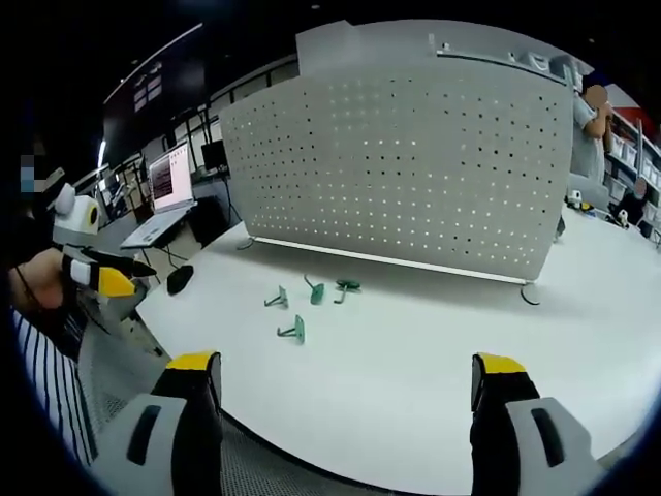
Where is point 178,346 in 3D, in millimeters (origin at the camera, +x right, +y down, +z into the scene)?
(-300, 167, 284)

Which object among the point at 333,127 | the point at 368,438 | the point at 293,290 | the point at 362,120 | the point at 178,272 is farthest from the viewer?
the point at 178,272

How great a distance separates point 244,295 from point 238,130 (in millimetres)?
370

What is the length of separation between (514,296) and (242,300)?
513 millimetres

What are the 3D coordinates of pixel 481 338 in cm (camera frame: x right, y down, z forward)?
(20.0, 12.2, 25.5)

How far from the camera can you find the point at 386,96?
26.3cm

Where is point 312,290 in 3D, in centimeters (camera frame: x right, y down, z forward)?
(-5.6, 6.4, 37.7)

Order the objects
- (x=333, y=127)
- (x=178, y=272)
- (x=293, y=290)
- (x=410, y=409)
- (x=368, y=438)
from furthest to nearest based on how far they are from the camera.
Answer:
(x=178, y=272)
(x=293, y=290)
(x=333, y=127)
(x=410, y=409)
(x=368, y=438)

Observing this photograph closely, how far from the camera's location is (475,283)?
1.143ft

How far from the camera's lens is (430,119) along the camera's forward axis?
0.258m

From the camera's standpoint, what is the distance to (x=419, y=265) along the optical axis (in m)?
0.407

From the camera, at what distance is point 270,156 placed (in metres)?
0.411

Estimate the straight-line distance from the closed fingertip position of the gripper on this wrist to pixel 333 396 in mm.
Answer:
151

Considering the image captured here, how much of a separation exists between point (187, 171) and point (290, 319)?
0.666 m

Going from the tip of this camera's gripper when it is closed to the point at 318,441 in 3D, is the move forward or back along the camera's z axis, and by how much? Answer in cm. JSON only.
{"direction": "forward", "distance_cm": 4.5}

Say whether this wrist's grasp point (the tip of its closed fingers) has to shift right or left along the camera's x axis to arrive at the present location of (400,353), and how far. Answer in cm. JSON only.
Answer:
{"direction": "right", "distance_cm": 6.3}

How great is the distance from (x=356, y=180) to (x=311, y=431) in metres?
0.381

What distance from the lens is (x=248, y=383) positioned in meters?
0.238

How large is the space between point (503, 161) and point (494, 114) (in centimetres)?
7.4

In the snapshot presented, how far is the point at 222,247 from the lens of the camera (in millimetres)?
581

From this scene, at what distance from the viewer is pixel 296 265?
1.519ft

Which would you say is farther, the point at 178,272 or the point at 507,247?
the point at 178,272

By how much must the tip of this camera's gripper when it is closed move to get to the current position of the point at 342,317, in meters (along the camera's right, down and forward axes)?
(-0.014, 0.043, 0.201)

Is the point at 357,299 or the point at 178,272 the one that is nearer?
the point at 357,299

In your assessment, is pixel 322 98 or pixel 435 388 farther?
pixel 322 98

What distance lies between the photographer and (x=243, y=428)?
0.185 m

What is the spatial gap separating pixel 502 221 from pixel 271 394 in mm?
428
